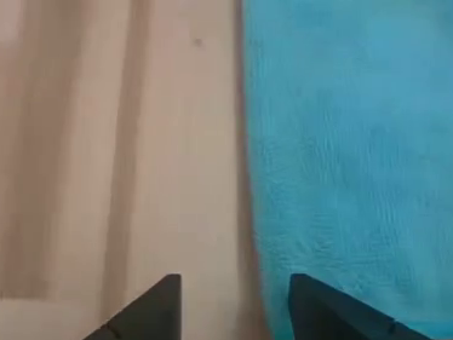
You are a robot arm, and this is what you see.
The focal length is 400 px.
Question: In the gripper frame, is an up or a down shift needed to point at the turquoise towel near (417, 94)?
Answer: up

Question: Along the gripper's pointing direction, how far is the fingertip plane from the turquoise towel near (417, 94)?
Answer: 65mm

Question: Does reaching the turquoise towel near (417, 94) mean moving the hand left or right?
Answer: right

